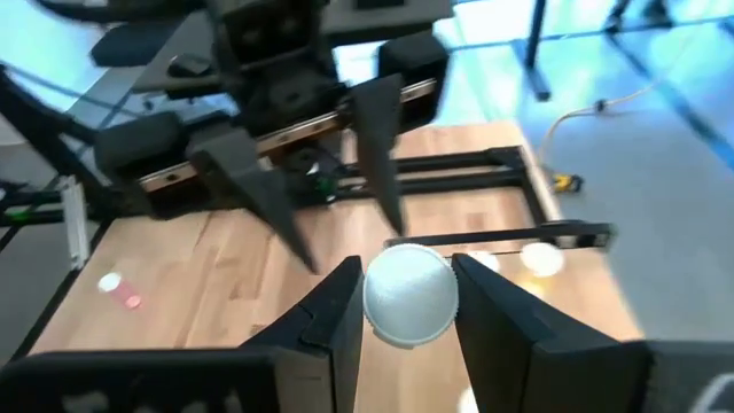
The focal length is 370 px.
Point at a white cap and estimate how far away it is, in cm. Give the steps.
Position in the image: (411, 286)
Endpoints: (411, 244), (411, 348)
Size in the image = 348 - 244 = 104 px
True size ~ 2.5 cm
Depth = focal length * true size / size in the image = 370 * 2.5 / 104 = 8.9 cm
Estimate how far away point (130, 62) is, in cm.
204.5
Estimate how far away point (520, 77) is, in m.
2.375
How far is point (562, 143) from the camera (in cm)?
190.7
